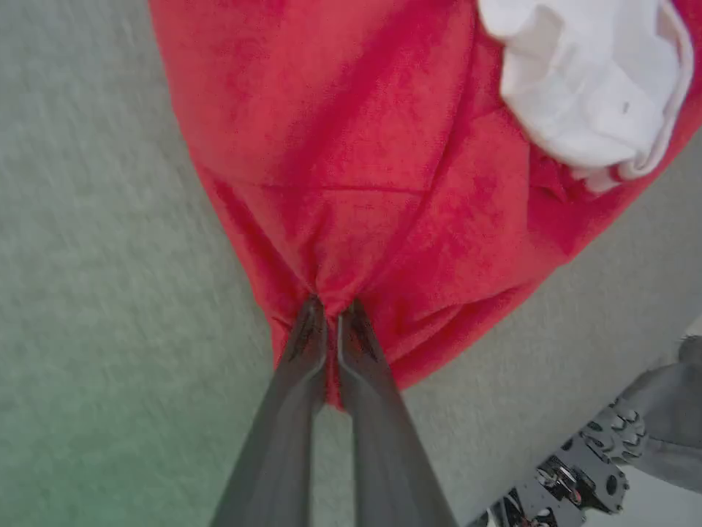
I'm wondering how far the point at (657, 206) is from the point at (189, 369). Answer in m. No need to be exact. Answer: Looks like 0.25m.
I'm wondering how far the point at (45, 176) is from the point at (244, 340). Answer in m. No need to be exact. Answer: Looks like 0.06m.
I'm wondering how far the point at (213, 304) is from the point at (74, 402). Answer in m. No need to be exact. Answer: Looks like 0.04m.
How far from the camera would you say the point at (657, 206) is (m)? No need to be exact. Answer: I'd estimate 0.21m.
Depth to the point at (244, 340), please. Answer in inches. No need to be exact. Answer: Close to 4in.
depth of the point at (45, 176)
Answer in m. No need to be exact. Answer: About 0.08m.
